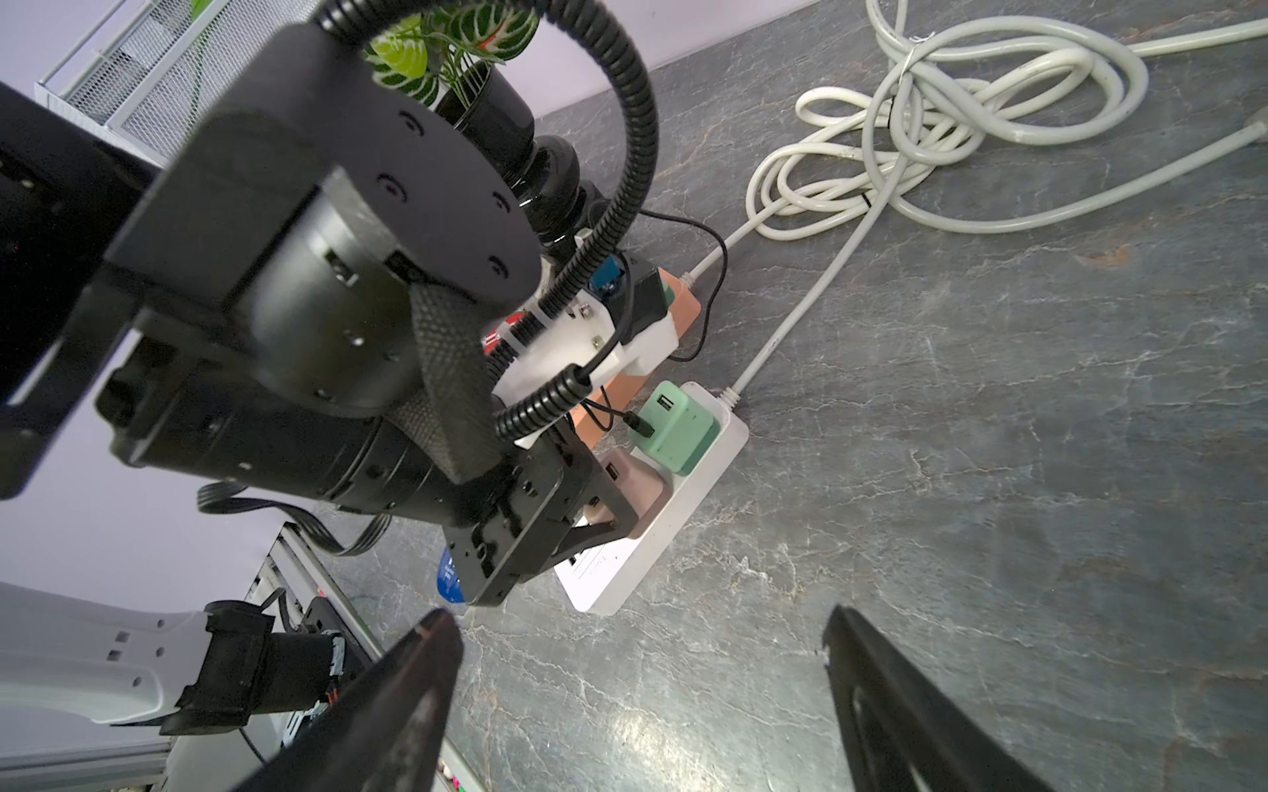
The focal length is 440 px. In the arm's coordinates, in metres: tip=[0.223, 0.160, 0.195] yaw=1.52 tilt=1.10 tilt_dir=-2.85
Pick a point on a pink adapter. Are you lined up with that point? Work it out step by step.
Pink adapter: at (641, 491)
Going straight down, the gripper lands at: (838, 658)
Offset right in the picture ≈ -0.077 m
Offset up in the picture ≈ 0.076 m
Picture right, in the arm's axes = (cos(yaw), sin(yaw)) = (cos(1.52), sin(1.52)) = (0.051, 0.999)
Picture up, in the arm's axes = (-sin(yaw), cos(yaw)) = (-0.999, 0.051)
Move = offset right × picture right + offset up × picture up = -0.077 × (0.051, 0.999) + 0.076 × (-0.999, 0.051) = (-0.080, -0.073) m
Goal = tip + move = (0.223, 0.160) + (-0.080, -0.073) = (0.143, 0.087) m
Length of the move = √((-0.080)² + (-0.073)²) = 0.108 m
Lined up (within 0.02 m)? 0.108 ≥ 0.02, so no
